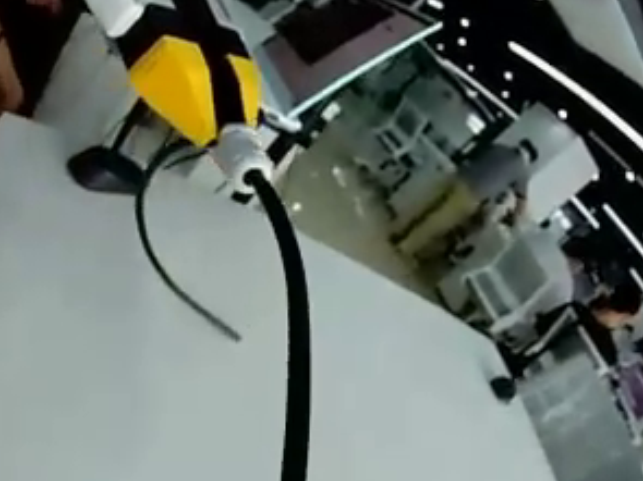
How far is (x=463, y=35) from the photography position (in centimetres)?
502.8

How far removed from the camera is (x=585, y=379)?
3.552 feet

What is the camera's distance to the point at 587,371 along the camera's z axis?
3.601 ft

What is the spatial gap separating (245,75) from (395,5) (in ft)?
1.841

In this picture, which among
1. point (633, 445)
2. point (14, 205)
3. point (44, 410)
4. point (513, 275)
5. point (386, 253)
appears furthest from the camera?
point (386, 253)

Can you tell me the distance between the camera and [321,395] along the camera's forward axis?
1.601ft

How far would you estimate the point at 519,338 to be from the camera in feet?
9.090

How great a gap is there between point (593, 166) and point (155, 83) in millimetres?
6121

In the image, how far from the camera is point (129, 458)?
0.277 meters

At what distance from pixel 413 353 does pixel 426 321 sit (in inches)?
6.49

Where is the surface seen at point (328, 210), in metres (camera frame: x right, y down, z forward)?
(0.048, -0.214, 3.207)

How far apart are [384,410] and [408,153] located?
4.009 metres

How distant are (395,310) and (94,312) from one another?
0.562 meters

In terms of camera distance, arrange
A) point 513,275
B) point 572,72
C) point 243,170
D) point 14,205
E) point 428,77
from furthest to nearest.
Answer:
1. point 428,77
2. point 572,72
3. point 513,275
4. point 14,205
5. point 243,170

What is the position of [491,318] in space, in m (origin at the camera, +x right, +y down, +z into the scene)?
(1.088, 0.445, 2.773)

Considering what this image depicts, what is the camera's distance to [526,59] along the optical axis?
483.5 cm

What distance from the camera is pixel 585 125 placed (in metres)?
5.033

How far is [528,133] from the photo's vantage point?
525.8cm

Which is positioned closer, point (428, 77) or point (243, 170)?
point (243, 170)

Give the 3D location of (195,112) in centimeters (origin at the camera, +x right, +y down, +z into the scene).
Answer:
(-4.6, -5.1, 16.8)

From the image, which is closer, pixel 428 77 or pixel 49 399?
pixel 49 399

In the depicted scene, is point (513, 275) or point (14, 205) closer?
point (14, 205)

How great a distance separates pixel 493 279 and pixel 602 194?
3.442 metres
